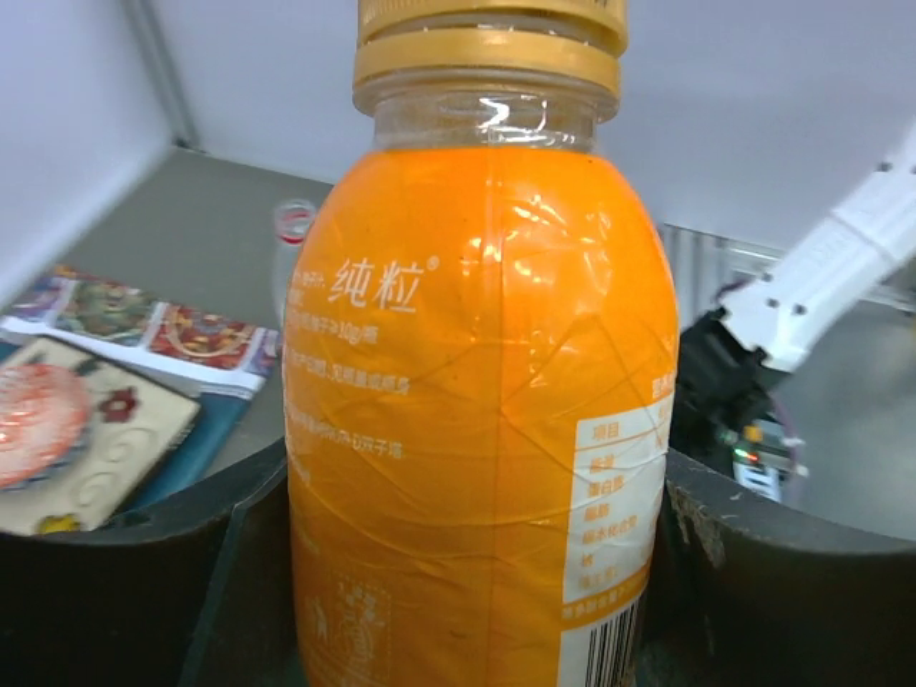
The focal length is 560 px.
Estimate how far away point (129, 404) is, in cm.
52.6
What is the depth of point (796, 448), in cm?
55.2
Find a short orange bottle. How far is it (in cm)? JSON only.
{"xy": [481, 329], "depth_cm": 6.7}
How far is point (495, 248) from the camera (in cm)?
6.8
